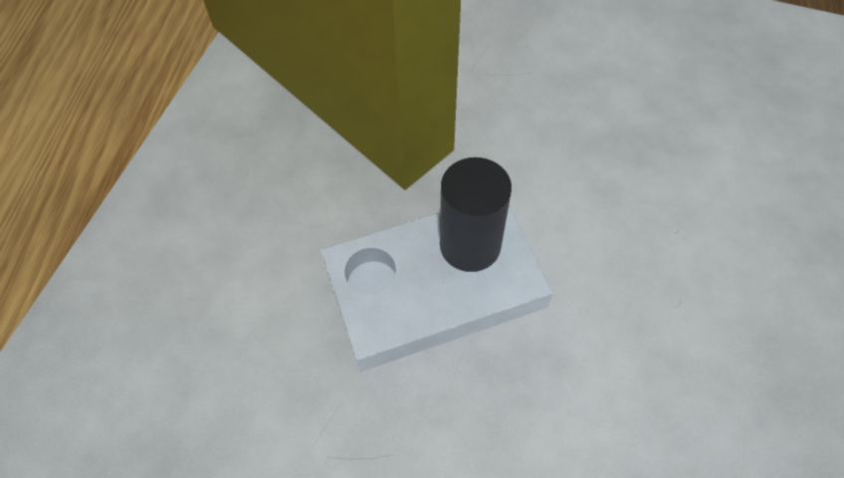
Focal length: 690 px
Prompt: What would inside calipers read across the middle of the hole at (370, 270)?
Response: ~2.6 cm

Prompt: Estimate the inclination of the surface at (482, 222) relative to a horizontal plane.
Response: ~90 degrees

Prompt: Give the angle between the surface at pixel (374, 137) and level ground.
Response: ~90 degrees

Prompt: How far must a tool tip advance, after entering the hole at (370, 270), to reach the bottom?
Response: ~1.5 cm

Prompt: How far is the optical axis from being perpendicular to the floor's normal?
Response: ~61 degrees

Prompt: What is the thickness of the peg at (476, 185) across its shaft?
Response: ~3.1 cm

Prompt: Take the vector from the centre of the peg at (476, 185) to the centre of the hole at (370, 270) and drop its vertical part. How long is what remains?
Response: ~5.2 cm

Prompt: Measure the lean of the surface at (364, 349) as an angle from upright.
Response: ~90 degrees

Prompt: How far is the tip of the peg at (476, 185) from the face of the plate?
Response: ~5.3 cm

